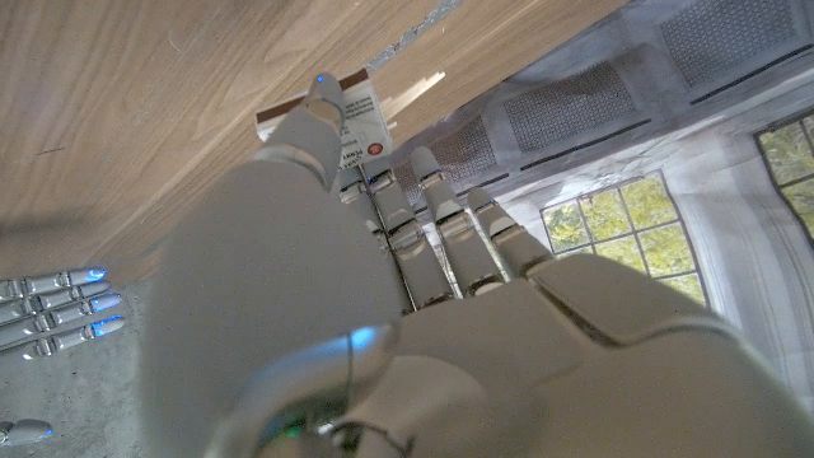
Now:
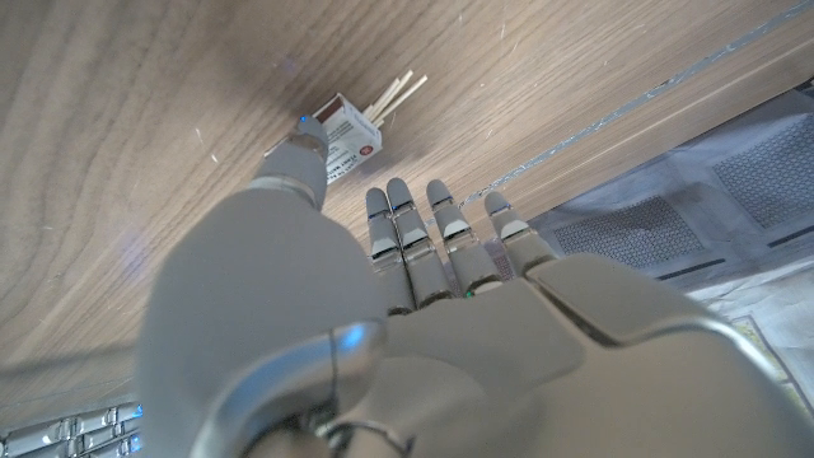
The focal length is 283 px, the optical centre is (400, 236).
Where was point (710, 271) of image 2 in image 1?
[637, 131]
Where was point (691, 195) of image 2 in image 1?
[634, 57]
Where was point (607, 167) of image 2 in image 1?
[557, 19]
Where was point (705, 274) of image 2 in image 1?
[632, 134]
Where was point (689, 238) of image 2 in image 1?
[625, 101]
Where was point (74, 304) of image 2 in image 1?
out of view
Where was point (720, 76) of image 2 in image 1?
out of view
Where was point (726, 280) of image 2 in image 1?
[649, 139]
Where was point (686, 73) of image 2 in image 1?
out of view
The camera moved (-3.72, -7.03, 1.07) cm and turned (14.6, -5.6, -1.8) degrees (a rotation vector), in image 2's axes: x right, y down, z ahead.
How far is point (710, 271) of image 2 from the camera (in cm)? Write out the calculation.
Same point in image 1: (637, 131)
Lens distortion: small, but non-square pixels can throw off triangulation
Depth by eye ≈ 39.4 cm
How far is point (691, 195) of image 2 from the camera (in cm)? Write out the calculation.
Same point in image 1: (634, 57)
Lens distortion: small, but non-square pixels can throw off triangulation
Depth by eye ≈ 43.9 cm
